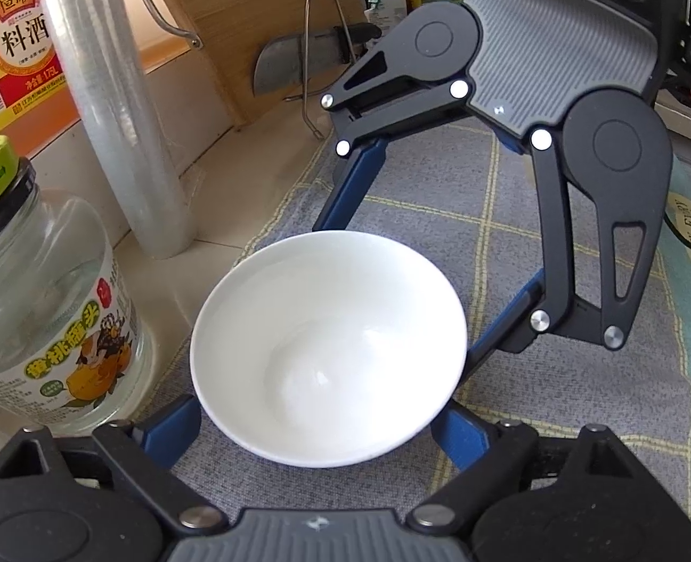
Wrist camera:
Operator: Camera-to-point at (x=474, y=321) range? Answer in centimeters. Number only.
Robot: 21.2
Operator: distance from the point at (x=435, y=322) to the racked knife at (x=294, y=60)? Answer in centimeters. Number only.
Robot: 28.8
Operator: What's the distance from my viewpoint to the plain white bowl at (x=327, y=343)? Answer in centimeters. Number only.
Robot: 18.4
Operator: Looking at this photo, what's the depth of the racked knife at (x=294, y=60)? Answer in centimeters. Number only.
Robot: 32.6
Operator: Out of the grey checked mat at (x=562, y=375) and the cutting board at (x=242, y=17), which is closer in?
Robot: grey checked mat
